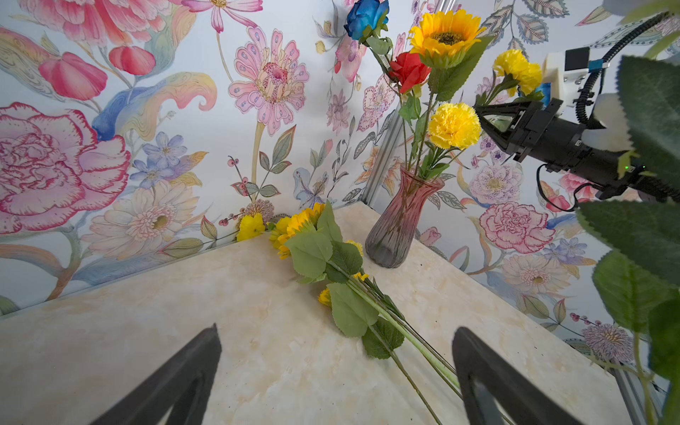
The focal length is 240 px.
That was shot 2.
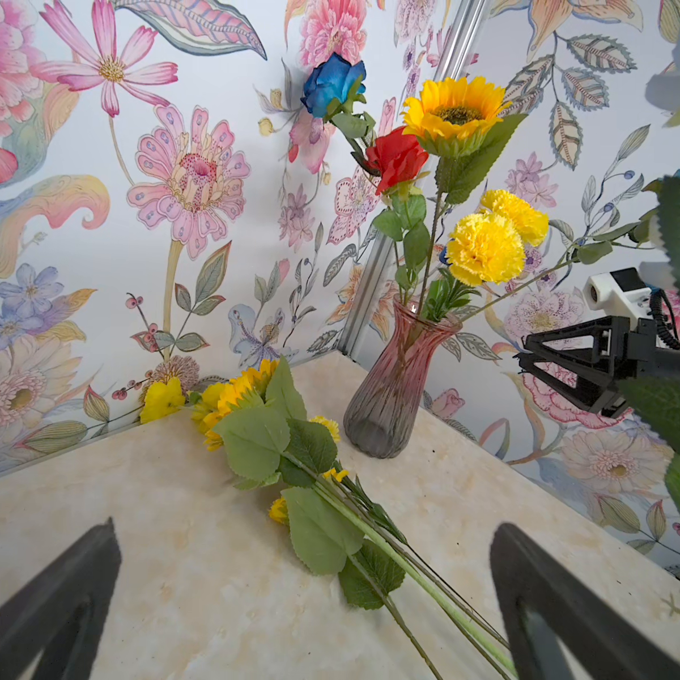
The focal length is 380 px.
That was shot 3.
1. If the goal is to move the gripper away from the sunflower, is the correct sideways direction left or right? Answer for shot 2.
left
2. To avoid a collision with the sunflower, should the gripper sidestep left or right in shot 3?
left
